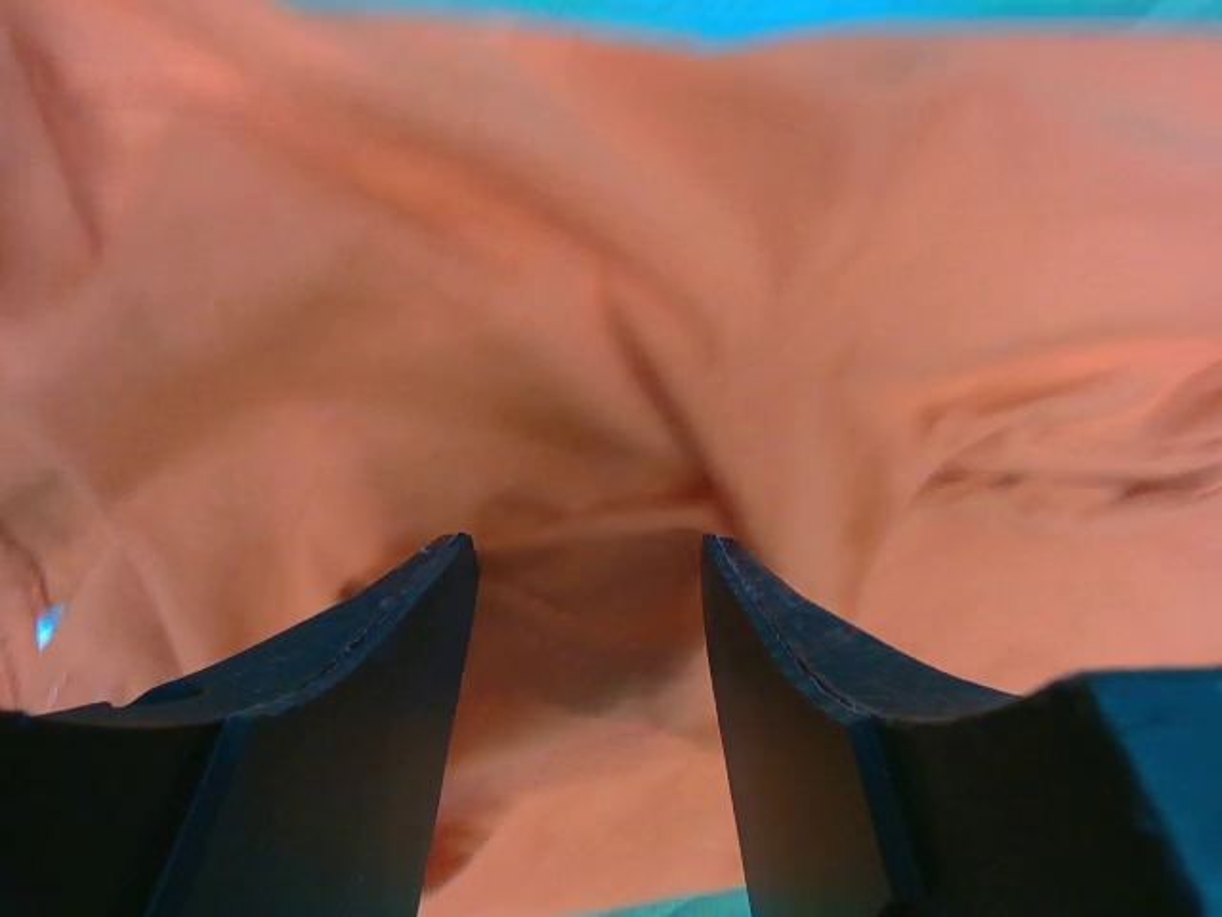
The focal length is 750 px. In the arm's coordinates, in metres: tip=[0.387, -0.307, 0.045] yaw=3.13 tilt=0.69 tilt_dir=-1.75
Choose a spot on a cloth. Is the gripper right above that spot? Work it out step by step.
Cloth: at (363, 285)
Spot straight below the gripper: (580, 531)
Offset right in the picture ≈ -0.041 m
Offset up in the picture ≈ 0.052 m
Picture right, in the arm's axes = (cos(yaw), sin(yaw)) = (cos(3.13), sin(3.13)) = (-1.000, 0.012)
Picture up, in the arm's axes = (-sin(yaw), cos(yaw)) = (-0.012, -1.000)
Move = offset right × picture right + offset up × picture up = -0.041 × (-1.000, 0.012) + 0.052 × (-0.012, -1.000) = (0.040, -0.052) m
Target = tip + move = (0.387, -0.307) + (0.040, -0.052) = (0.427, -0.359) m
Distance to move = √(0.040² + (-0.052)²) = 0.066 m
Lined up (within 0.02 m)? 0.066 ≥ 0.02, so no
